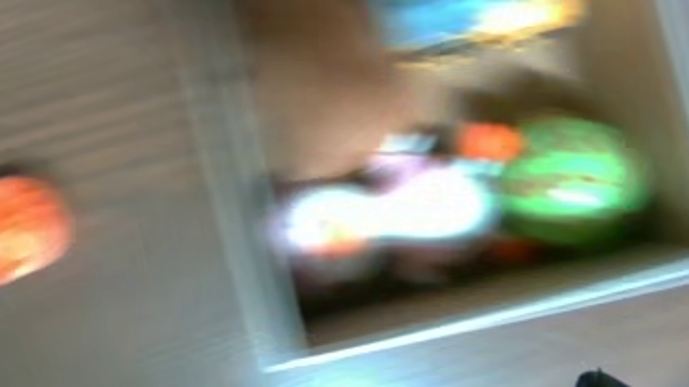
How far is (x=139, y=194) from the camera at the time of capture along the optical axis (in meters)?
0.330

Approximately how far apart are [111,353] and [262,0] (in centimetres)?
20.8

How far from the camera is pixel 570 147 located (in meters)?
0.289

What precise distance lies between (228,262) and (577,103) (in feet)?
0.674

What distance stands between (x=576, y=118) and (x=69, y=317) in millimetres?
279

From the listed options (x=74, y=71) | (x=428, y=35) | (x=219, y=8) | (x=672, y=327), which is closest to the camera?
(x=219, y=8)

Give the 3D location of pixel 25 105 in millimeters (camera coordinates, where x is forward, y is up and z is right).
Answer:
(323, 49, -178)

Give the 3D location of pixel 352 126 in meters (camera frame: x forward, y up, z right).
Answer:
(0.273, 0.030, 0.002)

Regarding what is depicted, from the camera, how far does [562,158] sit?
289 mm

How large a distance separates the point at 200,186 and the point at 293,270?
81 mm

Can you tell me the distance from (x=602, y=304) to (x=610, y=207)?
0.305 ft

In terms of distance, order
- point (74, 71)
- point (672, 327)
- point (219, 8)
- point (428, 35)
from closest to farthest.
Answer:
point (219, 8) < point (428, 35) < point (74, 71) < point (672, 327)

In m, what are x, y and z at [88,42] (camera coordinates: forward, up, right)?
(0.327, 0.084, -0.143)

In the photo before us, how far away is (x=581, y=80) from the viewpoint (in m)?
0.339

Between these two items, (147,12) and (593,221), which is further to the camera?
(147,12)

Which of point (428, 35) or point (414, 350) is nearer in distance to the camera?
point (428, 35)

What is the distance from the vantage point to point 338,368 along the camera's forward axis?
0.343 meters

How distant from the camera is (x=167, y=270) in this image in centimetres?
33.2

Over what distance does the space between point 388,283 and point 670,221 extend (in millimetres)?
128

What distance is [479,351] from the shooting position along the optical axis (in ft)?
1.156

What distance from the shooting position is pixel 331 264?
0.293 m

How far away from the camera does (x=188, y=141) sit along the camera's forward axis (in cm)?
33.3

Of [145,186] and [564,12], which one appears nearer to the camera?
[564,12]
